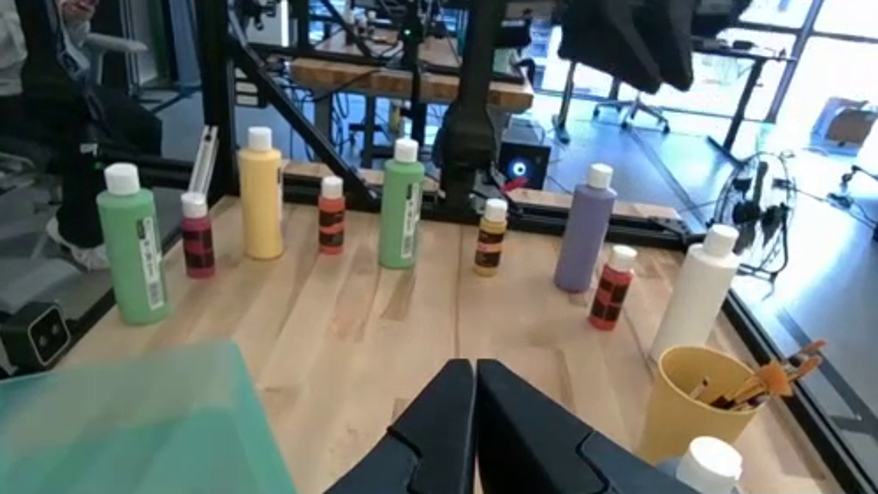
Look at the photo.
What's the camera's distance to the white bottle at <709, 268>? Measure in centimetres. Answer in JSON.
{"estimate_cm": 55.7}

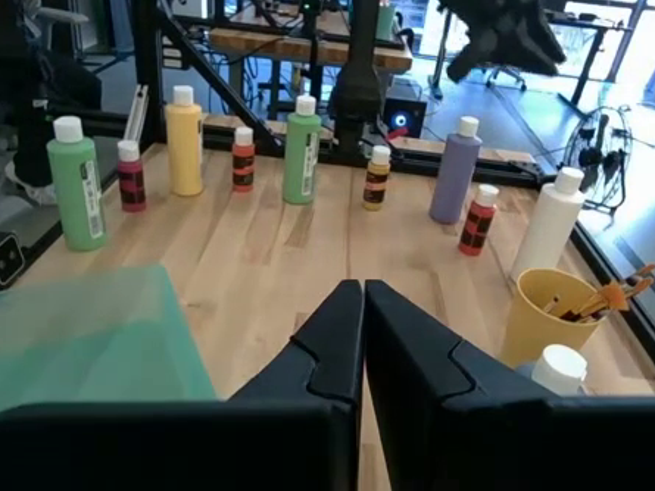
What's the camera's distance to the yellow bottle at <184, 113>? Measure in centimetres. Answer in JSON.
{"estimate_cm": 66.5}

